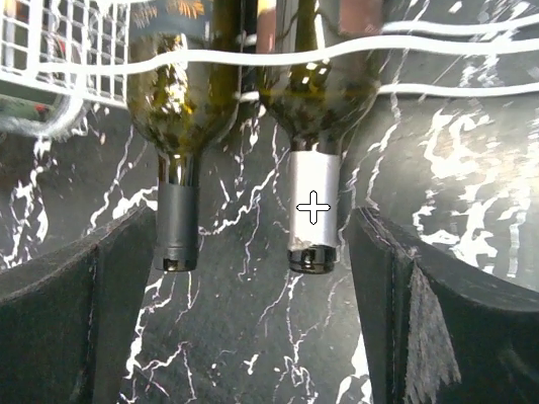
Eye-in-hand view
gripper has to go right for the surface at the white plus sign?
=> yes
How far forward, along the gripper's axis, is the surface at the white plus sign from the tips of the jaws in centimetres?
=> about 6.1 cm
